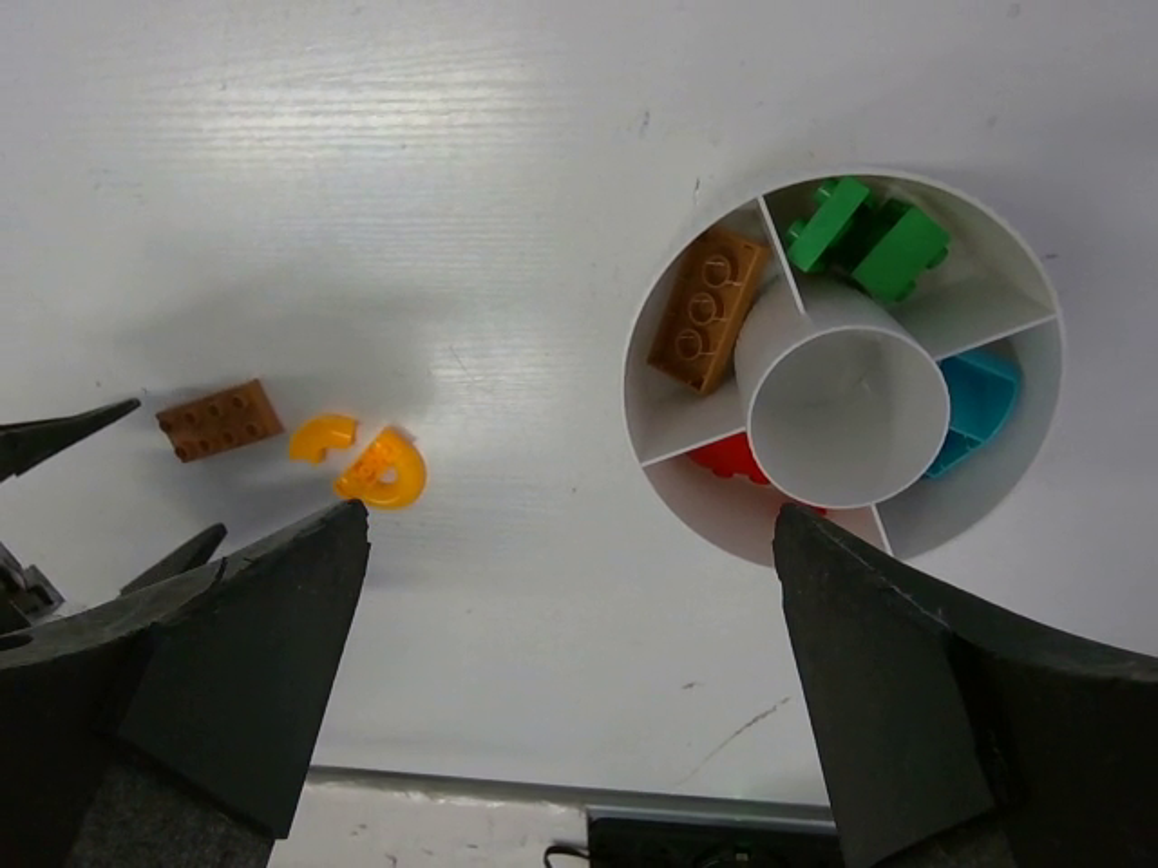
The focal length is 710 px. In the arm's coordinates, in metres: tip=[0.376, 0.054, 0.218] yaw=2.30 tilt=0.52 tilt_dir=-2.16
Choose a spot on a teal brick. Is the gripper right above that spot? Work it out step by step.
Teal brick: at (977, 407)
Where the gripper would land: (627, 365)
Offset right in the picture ≈ 0.128 m
Offset up in the picture ≈ -0.015 m
Picture right, in the arm's axes = (cos(yaw), sin(yaw)) = (cos(2.30), sin(2.30)) = (-0.666, 0.746)
Picture up, in the arm's axes = (-sin(yaw), cos(yaw)) = (-0.746, -0.666)
Move = offset right * picture right + offset up * picture up = 0.128 * (-0.666, 0.746) + (-0.015) * (-0.746, -0.666) = (-0.074, 0.105) m
Goal = tip + move = (0.376, 0.054) + (-0.074, 0.105) = (0.302, 0.159) m
Distance to move = sqrt((-0.074)^2 + 0.105^2) = 0.128 m
Lined up (within 0.02 m)? 0.128 >= 0.02, so no
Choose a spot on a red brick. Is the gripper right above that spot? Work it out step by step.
Red brick: at (733, 462)
Where the gripper would land: (627, 365)
Offset right in the picture ≈ 0.042 m
Offset up in the picture ≈ -0.049 m
Picture right, in the arm's axes = (cos(yaw), sin(yaw)) = (cos(2.30), sin(2.30)) = (-0.666, 0.746)
Picture up, in the arm's axes = (-sin(yaw), cos(yaw)) = (-0.746, -0.666)
Move = offset right * picture right + offset up * picture up = 0.042 * (-0.666, 0.746) + (-0.049) * (-0.746, -0.666) = (0.009, 0.064) m
Goal = tip + move = (0.376, 0.054) + (0.009, 0.064) = (0.385, 0.118) m
Distance to move = sqrt(0.009^2 + 0.064^2) = 0.065 m
Lined up (within 0.02 m)? 0.065 >= 0.02, so no
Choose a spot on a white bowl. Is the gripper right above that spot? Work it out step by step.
White bowl: at (849, 416)
Where the gripper would land: (627, 365)
Offset right in the picture ≈ 0.088 m
Offset up in the picture ≈ -0.029 m
Picture right, in the arm's axes = (cos(yaw), sin(yaw)) = (cos(2.30), sin(2.30)) = (-0.666, 0.746)
Picture up, in the arm's axes = (-sin(yaw), cos(yaw)) = (-0.746, -0.666)
Move = offset right * picture right + offset up * picture up = 0.088 * (-0.666, 0.746) + (-0.029) * (-0.746, -0.666) = (-0.037, 0.085) m
Goal = tip + move = (0.376, 0.054) + (-0.037, 0.085) = (0.339, 0.139) m
Distance to move = sqrt((-0.037)^2 + 0.085^2) = 0.093 m
Lined up (within 0.02 m)? 0.093 >= 0.02, so no
